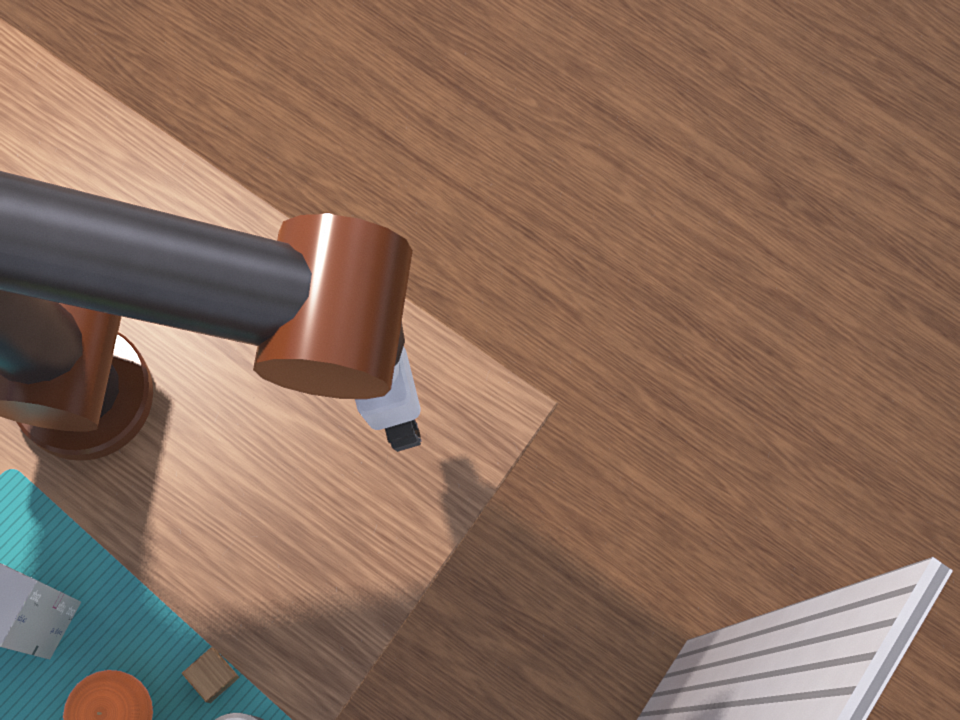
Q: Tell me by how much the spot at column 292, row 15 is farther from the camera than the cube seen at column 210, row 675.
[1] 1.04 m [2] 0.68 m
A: [1] 1.04 m
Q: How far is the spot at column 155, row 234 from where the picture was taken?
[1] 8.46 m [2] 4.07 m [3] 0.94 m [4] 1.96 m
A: [3] 0.94 m
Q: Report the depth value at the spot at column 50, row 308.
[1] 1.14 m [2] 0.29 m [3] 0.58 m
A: [1] 1.14 m
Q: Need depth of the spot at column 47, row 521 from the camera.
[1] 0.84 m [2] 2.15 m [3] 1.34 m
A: [3] 1.34 m
